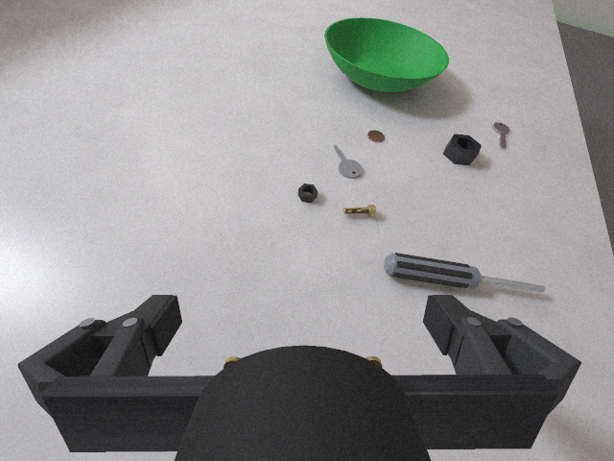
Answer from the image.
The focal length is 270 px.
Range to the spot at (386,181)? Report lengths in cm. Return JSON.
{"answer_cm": 27.9}
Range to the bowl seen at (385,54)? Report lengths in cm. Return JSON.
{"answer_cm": 41.8}
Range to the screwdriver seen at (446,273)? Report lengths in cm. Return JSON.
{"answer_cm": 20.6}
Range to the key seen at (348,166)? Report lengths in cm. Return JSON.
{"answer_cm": 28.1}
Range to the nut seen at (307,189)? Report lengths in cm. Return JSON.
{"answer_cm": 25.7}
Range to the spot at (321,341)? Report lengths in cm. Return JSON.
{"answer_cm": 18.7}
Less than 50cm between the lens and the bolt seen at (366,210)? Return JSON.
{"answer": true}
